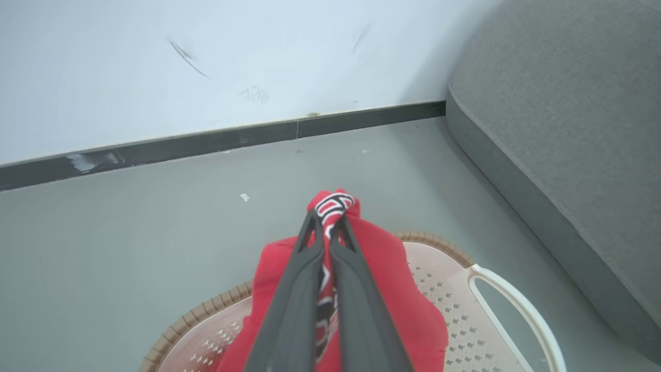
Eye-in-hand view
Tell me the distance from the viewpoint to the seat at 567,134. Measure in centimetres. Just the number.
31.1
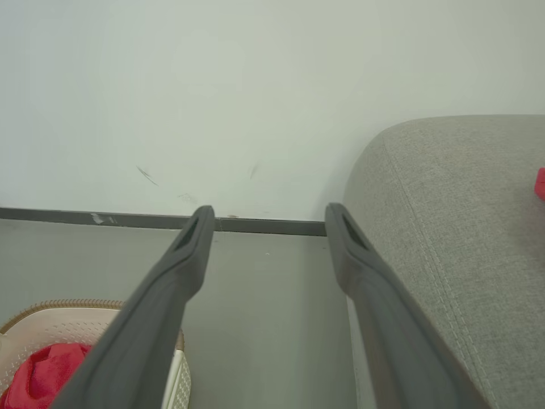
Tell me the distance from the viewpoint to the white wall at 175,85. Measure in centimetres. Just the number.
48.2
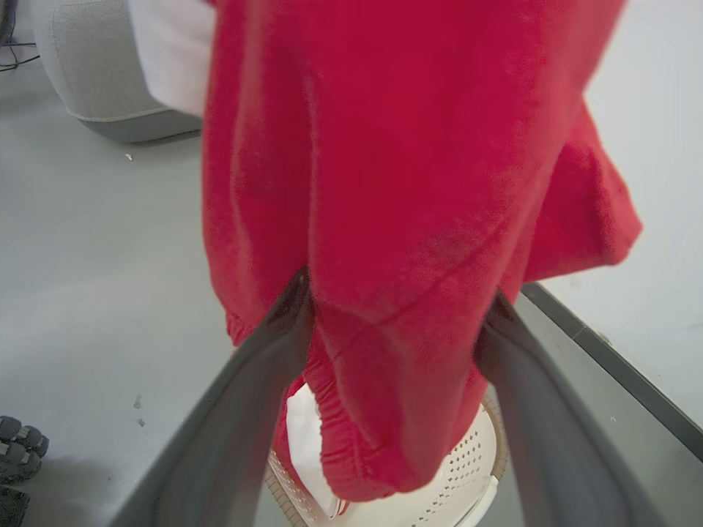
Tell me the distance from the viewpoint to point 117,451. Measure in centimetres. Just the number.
46.3
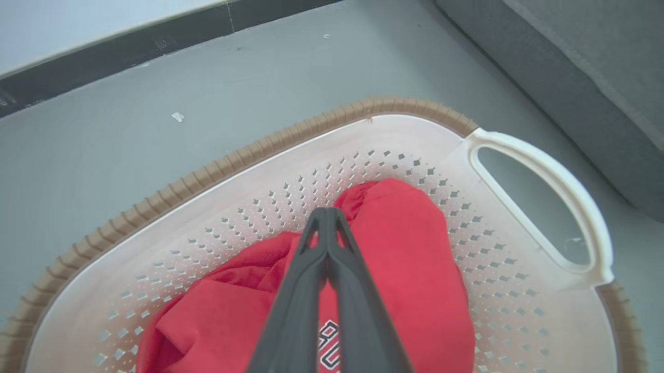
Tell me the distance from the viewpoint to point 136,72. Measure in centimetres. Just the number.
34.8
